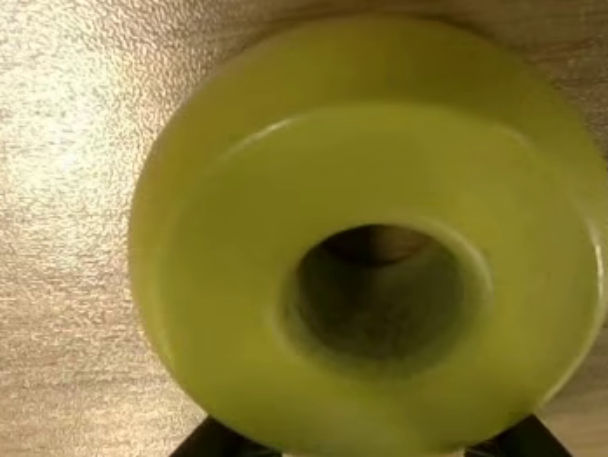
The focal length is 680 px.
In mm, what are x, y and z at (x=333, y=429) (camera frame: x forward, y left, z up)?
(72, -3, -21)

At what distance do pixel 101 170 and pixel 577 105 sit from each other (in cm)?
5.3

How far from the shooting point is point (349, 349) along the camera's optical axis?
70 mm

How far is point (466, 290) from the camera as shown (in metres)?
0.066

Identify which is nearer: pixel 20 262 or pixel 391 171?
pixel 391 171

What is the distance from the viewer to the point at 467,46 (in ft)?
0.195

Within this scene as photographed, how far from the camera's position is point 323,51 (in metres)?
0.058

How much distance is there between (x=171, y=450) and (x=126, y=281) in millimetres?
31

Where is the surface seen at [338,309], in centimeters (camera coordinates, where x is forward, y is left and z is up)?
(7.3, -0.4, -0.8)

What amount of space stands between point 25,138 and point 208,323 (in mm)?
30

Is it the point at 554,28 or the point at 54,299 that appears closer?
the point at 554,28

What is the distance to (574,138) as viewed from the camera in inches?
2.36

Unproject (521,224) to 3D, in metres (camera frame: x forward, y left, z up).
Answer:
(0.059, -0.019, 0.000)

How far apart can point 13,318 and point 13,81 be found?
33 mm

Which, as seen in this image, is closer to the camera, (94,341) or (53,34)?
(53,34)

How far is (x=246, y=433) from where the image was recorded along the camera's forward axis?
0.074 metres

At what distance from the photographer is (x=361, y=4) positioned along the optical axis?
66mm

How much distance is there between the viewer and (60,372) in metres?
0.095

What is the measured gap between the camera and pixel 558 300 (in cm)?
6.4

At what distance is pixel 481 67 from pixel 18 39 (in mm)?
46
